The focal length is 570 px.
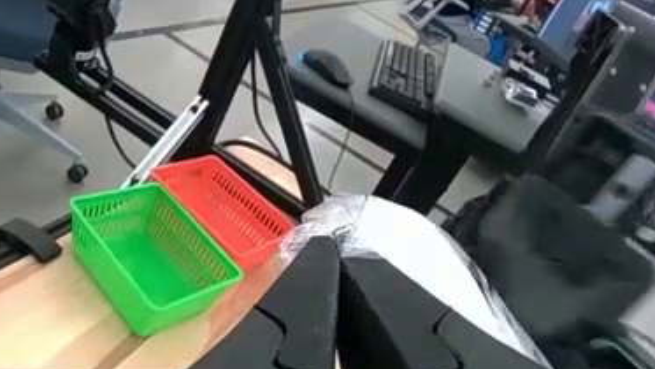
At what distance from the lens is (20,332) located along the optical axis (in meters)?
0.458

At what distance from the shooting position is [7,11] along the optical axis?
1513mm

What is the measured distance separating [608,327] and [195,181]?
1.742 feet

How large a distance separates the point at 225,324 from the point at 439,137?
2.056 feet

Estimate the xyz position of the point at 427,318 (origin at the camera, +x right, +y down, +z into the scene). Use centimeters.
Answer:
(1.2, 1.7, 7.3)

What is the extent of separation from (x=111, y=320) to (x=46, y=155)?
165.2cm

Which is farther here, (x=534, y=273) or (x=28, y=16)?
(x=28, y=16)

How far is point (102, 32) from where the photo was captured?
0.776 m

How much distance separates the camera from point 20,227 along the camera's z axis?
1.747 ft

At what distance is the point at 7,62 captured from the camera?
1.534 meters

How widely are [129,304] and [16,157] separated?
1632mm

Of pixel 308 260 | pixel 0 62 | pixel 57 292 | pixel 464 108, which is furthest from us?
pixel 0 62

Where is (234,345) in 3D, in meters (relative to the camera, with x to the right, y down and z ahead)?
(-0.011, 0.018, 0.065)

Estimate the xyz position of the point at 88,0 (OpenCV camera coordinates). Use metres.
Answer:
(-0.318, -0.244, 0.725)

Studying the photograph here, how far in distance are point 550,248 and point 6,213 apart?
176.1 cm

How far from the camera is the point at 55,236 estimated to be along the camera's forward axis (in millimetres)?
556

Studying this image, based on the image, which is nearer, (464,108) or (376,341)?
(376,341)

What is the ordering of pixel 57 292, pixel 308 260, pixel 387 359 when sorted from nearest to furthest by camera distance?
pixel 387 359 < pixel 308 260 < pixel 57 292

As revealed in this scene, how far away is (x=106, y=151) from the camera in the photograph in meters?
2.098

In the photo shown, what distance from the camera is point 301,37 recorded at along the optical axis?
4.067ft

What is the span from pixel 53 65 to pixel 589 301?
2.528ft

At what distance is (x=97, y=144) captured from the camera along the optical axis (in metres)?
2.103

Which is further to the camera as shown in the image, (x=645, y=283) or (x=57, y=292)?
(x=57, y=292)
